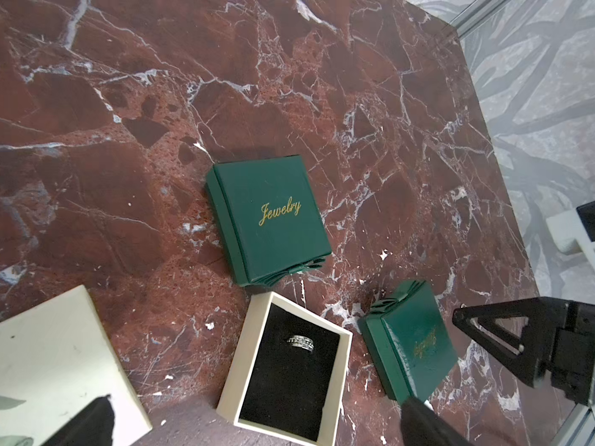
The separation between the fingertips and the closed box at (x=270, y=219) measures 5.6 inches.
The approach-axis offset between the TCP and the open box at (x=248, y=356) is 3.4 inches.
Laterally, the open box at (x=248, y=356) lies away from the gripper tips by 0.3 inches left.
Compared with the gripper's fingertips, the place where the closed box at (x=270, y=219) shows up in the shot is higher.
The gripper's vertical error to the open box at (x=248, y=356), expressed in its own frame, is 2.5 inches down.
